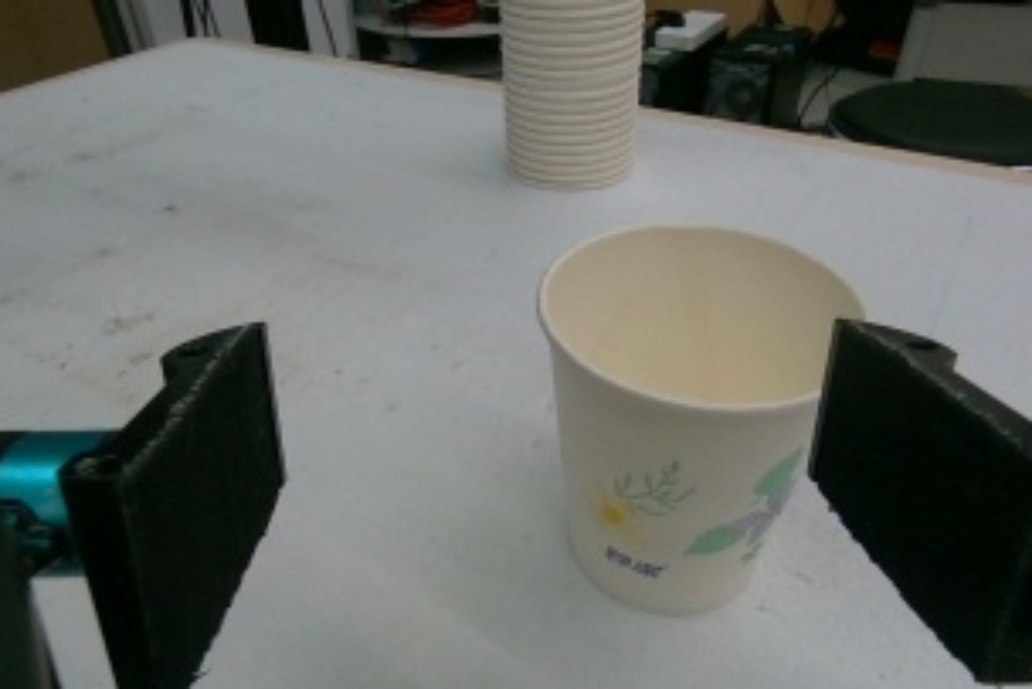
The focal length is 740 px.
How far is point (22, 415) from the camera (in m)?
0.27
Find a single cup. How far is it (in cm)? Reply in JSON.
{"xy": [694, 439], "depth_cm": 14.4}
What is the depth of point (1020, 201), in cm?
36.0
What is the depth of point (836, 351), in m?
0.10
